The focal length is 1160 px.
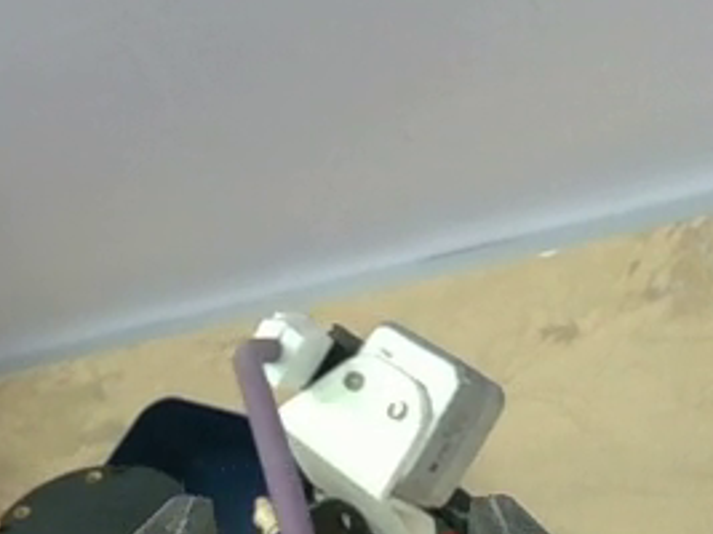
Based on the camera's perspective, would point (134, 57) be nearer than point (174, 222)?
Yes

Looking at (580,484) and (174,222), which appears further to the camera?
(174,222)

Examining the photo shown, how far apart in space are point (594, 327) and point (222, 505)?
0.796 ft

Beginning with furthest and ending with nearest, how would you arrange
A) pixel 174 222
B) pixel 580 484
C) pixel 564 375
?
1. pixel 174 222
2. pixel 564 375
3. pixel 580 484

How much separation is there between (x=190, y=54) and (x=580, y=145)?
0.781ft

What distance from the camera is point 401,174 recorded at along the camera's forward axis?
741mm

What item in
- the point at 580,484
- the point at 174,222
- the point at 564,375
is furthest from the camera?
the point at 174,222

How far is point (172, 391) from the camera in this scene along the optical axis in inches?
30.77

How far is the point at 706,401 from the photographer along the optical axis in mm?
607

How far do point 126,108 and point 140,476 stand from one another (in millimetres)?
443

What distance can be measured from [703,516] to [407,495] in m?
0.29

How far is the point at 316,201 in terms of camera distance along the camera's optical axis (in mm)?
763

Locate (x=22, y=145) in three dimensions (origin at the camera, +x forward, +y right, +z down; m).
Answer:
(0.749, -0.212, -0.076)

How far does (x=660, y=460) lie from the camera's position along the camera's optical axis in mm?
592

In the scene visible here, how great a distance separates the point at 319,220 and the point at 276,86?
0.10 m

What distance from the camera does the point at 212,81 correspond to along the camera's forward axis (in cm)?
70.5

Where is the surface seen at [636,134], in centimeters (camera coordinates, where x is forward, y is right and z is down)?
(70.7, 16.7, -7.8)

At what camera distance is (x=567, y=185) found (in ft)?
2.42

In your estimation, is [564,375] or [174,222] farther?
[174,222]

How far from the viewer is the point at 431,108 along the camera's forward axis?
0.70 m

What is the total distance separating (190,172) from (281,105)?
82 mm

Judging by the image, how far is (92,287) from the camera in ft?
2.73

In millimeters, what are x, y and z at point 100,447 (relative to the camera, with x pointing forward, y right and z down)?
(770, -172, 121)
